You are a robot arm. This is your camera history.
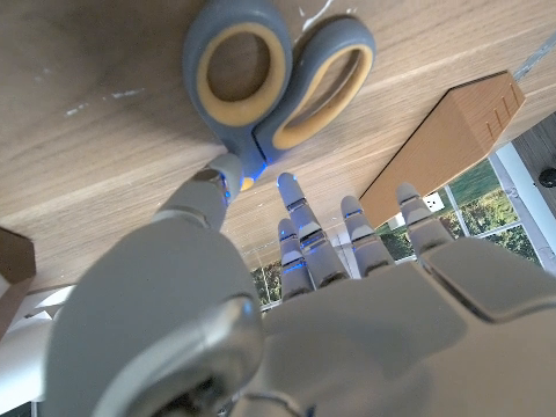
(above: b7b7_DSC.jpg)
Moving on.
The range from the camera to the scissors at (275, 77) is 11.7 cm.
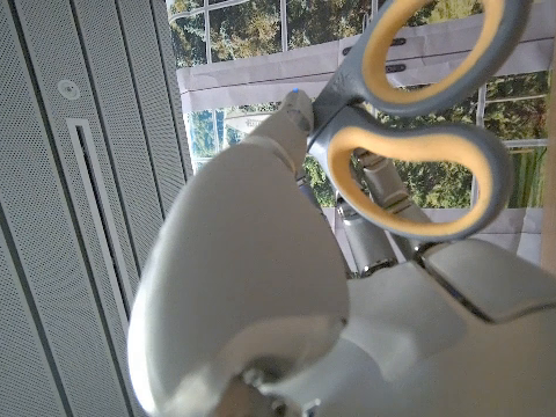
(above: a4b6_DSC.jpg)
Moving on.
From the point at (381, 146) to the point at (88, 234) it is 141.5 cm.
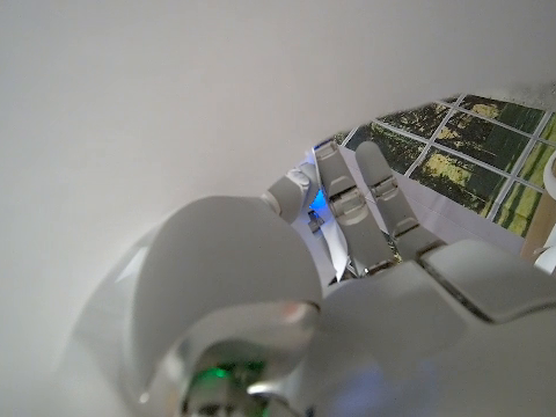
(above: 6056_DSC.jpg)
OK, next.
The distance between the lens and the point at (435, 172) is 61.9 cm.
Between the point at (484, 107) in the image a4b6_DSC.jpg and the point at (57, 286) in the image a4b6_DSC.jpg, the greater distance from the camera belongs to the point at (57, 286) in the image a4b6_DSC.jpg.
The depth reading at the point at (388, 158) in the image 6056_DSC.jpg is 67.5 cm.
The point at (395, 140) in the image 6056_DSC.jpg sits 69.9 cm from the camera.
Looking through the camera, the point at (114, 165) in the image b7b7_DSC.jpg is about 14.4 cm away.
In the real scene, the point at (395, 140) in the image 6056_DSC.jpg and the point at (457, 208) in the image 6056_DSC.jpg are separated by 23.6 cm, point to point.
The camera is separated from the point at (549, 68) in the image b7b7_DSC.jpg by 21.4 cm.
